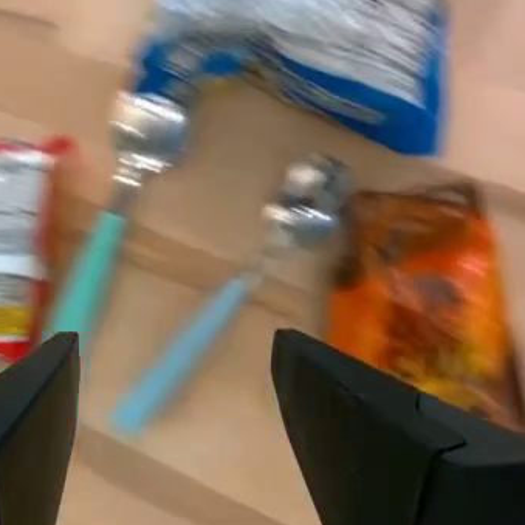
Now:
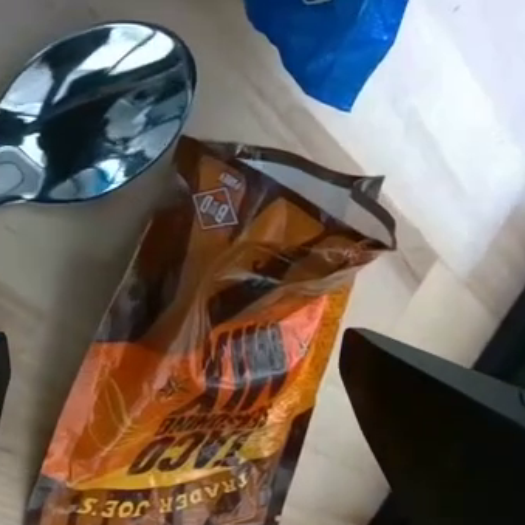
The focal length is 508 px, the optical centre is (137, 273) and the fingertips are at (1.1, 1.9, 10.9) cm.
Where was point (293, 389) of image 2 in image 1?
[479, 300]
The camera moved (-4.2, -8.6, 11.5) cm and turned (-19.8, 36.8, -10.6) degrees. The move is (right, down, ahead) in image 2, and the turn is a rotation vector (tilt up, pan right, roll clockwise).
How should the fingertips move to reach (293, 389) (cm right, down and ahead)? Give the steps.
Same point in image 1: (479, 300)
Lens distortion: small
With the camera's turn undone = (479, 300) rotated by (19.8, -36.8, 10.6) degrees = (121, 152)
Disparity in y = 152 − 389 = -237 px
Pixels from centre = 152 − 273 = -121 px
Depth = (focal length × move down − pixels from centre × move ahead) ÷ disparity = (508 × (-8.6) − (-121) × 11.5) ÷ (-237) = (-4368.8 − (-1391.5)) ÷ (-237) = -2977.3 ÷ (-237) = 12.6 cm
Right of the camera = (x − centre x) × depth ÷ focal length = (293 − 137) × 12.6 ÷ 508 = 3.9 cm
Down from the camera = (y − centre y) × depth ÷ focal length = (389 − 273) × 12.6 ÷ 508 = 2.9 cm
Offset = (right, down, depth) − fingertips = (3.9, 2.9, 12.6) − (1.1, 1.9, 10.9) = (2.8, 1.0, 1.7) cm
If I closed now, would that point be between the fingertips? maybe
